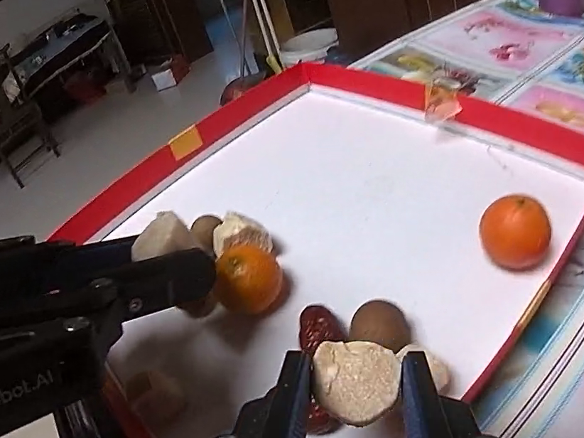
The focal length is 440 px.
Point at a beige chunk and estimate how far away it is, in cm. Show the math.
Pixel: (358, 374)
Edge pixels: (356, 341), (356, 426)
Apparent size = 426 − 341 = 85 px
Real size ≈ 2.4 cm
Distance from the camera = focal length × real size / apparent size = 440 × 2.4 / 85 = 12.4 cm
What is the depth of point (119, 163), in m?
2.163
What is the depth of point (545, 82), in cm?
32.5
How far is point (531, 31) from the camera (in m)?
0.414
